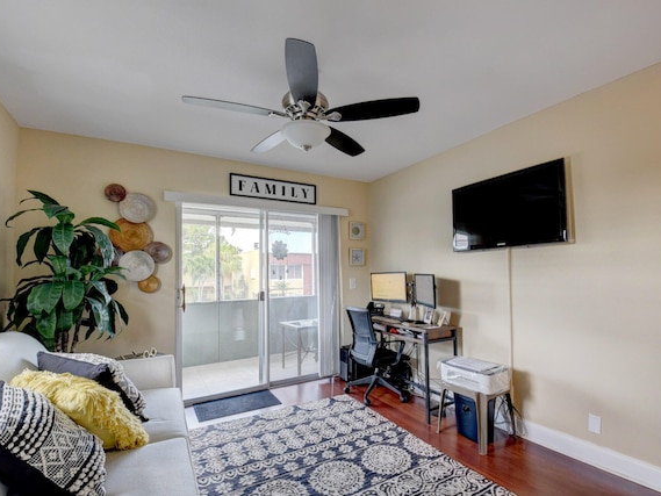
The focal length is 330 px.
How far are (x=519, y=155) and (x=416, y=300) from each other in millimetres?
1700

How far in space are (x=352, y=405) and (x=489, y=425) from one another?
1268 mm

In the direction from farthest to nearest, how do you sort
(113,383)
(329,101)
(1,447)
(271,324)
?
(271,324), (329,101), (113,383), (1,447)

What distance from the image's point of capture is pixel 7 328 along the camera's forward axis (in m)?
2.34

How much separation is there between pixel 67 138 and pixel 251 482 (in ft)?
10.5

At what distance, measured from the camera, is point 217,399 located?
3.56 meters

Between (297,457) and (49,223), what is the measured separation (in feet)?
9.32

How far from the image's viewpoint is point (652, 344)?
197 centimetres

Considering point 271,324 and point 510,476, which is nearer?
point 510,476

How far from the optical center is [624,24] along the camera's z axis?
1.66 m

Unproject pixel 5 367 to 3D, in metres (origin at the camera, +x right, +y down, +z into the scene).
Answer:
(-1.59, 0.58, 1.70)

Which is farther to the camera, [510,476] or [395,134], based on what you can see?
[395,134]

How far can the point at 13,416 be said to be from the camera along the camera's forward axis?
3.87 ft

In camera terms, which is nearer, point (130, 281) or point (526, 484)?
point (526, 484)

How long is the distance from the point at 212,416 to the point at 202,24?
3.09m

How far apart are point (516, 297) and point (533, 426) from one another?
100 centimetres

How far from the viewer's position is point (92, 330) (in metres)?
2.71

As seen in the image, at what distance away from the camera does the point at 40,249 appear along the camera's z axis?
8.31 ft

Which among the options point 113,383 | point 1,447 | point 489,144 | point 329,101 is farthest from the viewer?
point 489,144

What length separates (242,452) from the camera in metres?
2.48

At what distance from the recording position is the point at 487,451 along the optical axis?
244 cm

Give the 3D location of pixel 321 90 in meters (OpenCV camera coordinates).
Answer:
(-0.06, -1.07, 2.27)

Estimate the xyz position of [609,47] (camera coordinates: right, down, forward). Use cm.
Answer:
(157, -113, 183)
